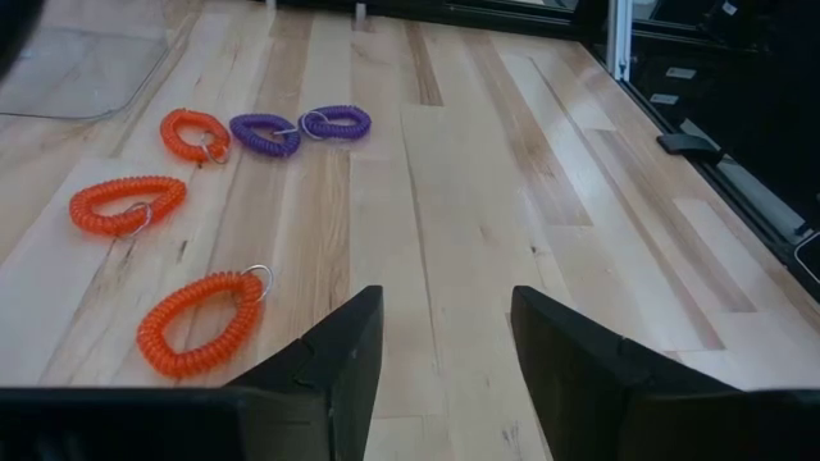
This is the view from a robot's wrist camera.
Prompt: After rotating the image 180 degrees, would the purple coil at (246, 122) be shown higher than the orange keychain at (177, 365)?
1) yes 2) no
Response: 2

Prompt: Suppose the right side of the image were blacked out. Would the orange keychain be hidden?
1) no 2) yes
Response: 1

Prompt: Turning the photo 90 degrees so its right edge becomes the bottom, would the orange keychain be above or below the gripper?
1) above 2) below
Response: 1

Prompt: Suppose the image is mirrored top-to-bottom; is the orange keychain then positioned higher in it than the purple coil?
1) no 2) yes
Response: 2

